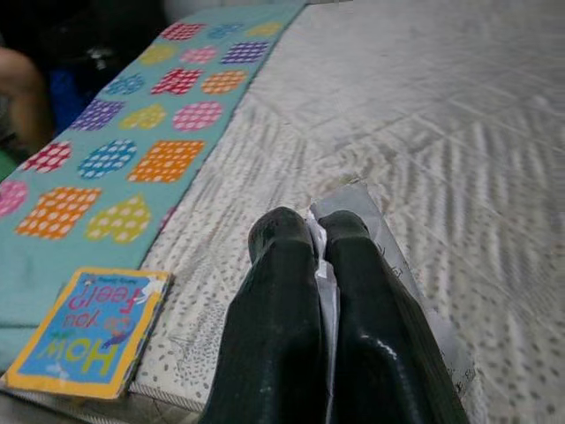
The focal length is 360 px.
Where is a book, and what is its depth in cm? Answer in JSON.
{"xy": [83, 351], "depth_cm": 47.7}
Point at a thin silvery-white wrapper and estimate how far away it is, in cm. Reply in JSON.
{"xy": [351, 198], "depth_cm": 12.4}
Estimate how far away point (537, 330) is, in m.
0.404
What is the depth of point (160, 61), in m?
1.127
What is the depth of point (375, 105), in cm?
77.0
